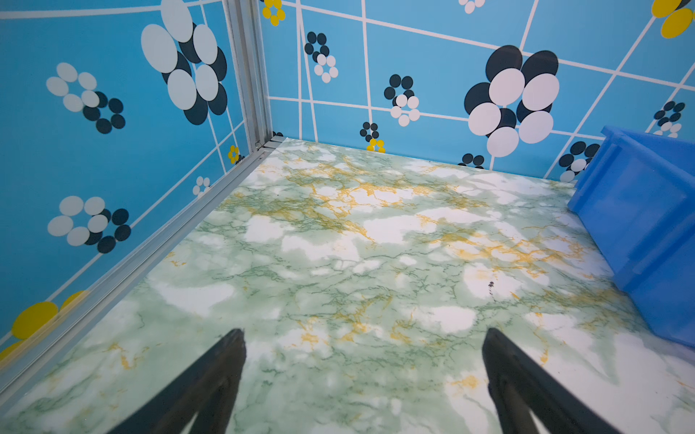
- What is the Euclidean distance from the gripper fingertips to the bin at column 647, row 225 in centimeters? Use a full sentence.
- The gap between the jaw tips and the bin at column 647, row 225 is about 32.7 cm.
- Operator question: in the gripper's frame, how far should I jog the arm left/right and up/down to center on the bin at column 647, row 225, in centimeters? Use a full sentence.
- Aligning the claw with the bin at column 647, row 225 in the gripper frame takes 29.1 cm to the right and 4.0 cm down.
